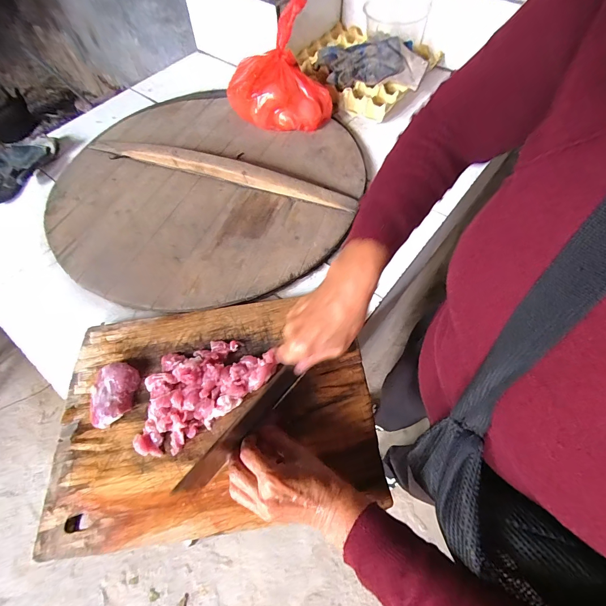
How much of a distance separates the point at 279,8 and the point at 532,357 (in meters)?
0.828

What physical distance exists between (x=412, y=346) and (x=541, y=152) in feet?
1.259

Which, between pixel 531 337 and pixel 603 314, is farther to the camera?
pixel 531 337

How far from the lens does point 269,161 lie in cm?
62.7

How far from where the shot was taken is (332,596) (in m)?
0.907

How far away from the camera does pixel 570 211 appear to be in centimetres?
16.7

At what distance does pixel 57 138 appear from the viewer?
0.702 meters

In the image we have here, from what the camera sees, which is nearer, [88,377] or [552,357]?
[552,357]

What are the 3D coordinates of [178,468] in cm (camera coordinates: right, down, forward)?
(-14.5, 19.2, 37.5)

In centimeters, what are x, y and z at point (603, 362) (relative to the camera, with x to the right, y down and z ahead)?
(13.8, 2.7, 14.8)

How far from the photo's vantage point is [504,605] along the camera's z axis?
0.722 feet

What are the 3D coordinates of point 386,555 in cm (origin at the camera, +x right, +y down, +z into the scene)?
(6.7, 20.3, 25.9)

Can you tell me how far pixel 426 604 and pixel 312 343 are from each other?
8.17 inches

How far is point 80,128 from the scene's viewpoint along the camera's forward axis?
72.7 centimetres

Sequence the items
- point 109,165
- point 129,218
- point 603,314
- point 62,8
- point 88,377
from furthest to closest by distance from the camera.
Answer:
point 62,8 → point 109,165 → point 129,218 → point 88,377 → point 603,314

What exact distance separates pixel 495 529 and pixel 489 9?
1019 millimetres

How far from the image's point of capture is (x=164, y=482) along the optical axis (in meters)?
0.369

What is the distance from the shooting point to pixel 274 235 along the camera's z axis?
0.530 metres

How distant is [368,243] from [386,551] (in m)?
0.260

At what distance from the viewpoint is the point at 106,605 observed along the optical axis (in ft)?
3.023

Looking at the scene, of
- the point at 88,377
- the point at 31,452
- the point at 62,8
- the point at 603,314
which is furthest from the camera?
the point at 62,8

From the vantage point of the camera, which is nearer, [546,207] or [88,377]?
[546,207]

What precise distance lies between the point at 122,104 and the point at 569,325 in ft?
3.154
